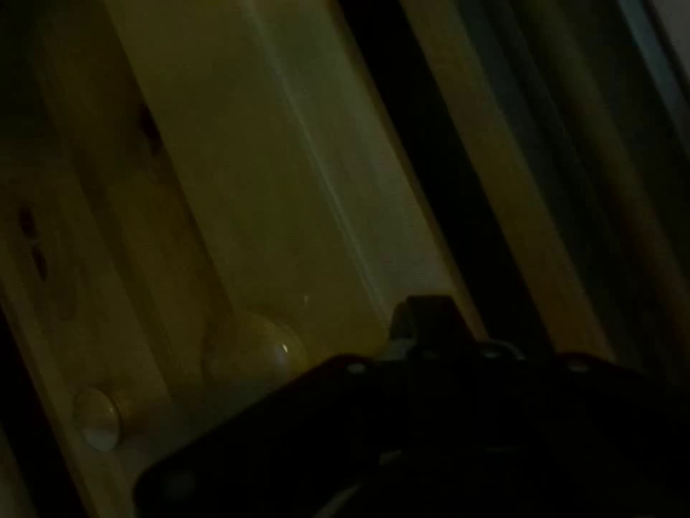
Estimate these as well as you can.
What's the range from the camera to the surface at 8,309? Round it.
About 16 inches.
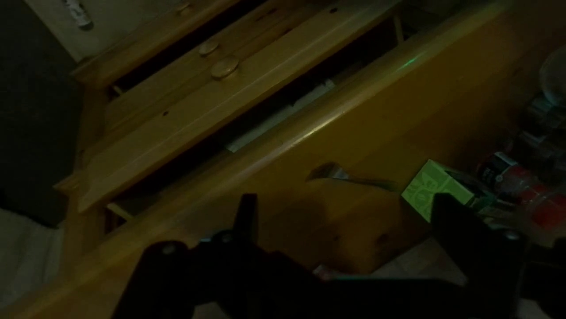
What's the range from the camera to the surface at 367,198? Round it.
About 18 inches.
